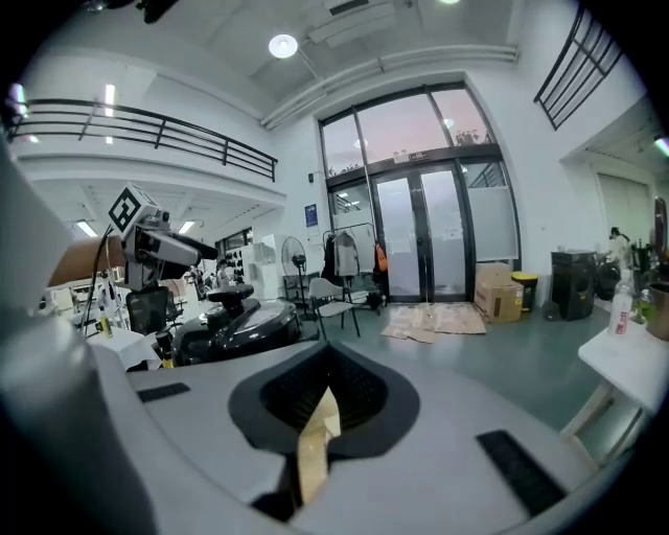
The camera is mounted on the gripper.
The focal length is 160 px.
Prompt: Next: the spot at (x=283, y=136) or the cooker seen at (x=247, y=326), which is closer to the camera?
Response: cooker seen at (x=247, y=326)

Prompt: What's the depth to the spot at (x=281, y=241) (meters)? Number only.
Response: 3.56

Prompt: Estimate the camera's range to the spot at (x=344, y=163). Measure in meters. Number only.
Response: 3.11

